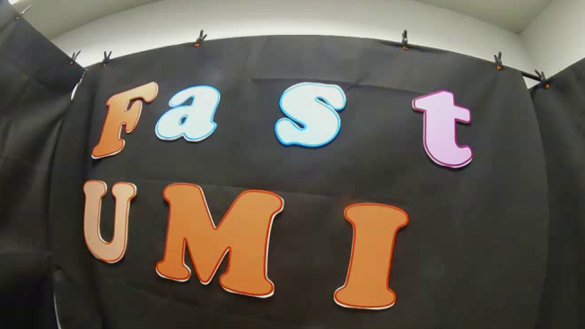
<question>What distance separates point (298, 109) from the camera (mm)? Answer in JSON.</question>
<answer>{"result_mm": 822}</answer>
<question>Would you say point (141, 210) lies more than 2000 millimeters from where the camera is? Answer in JSON.</question>
<answer>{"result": false}</answer>
<question>How far away does point (316, 88) sit from the point where this was shot (mm)? Answer in JSON.</question>
<answer>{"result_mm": 843}</answer>
<question>Can you measure point (329, 5) to point (298, 109) (mm)? Answer in JSON.</question>
<answer>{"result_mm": 963}</answer>
